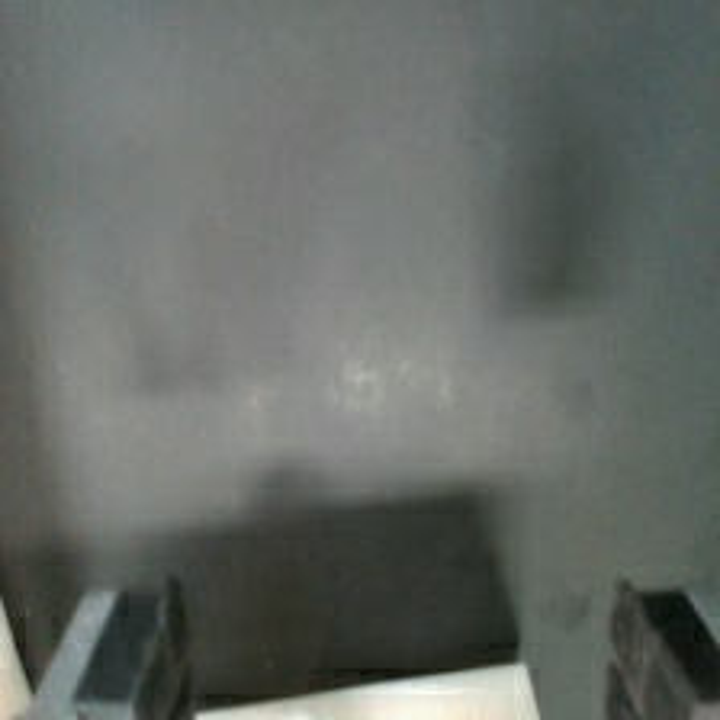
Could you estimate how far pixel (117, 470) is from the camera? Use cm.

approx. 10cm

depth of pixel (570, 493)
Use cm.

approx. 11cm

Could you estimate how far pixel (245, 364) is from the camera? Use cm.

approx. 9cm

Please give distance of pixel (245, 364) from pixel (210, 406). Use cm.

approx. 1cm

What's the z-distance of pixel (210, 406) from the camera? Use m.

approx. 0.10m

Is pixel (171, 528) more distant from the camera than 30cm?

no

